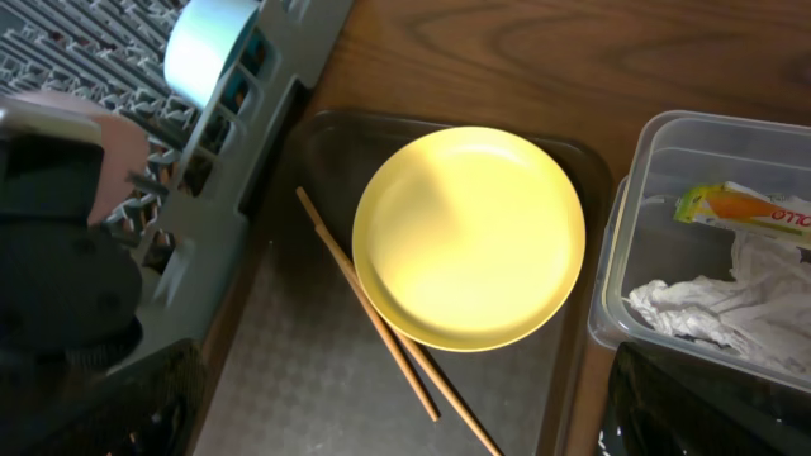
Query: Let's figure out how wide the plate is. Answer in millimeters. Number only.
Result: 187
